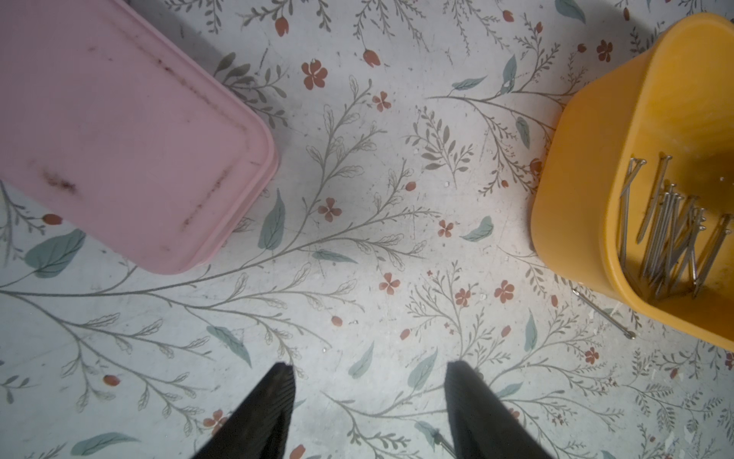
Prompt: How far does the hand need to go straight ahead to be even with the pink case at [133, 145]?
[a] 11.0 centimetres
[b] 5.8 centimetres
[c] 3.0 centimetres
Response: b

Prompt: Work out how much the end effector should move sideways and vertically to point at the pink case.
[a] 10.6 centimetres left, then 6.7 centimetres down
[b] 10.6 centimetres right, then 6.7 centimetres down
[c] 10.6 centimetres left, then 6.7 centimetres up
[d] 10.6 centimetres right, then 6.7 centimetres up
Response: c

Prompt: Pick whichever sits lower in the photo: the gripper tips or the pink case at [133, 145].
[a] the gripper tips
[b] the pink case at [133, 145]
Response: a

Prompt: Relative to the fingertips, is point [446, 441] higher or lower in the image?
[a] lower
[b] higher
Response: a

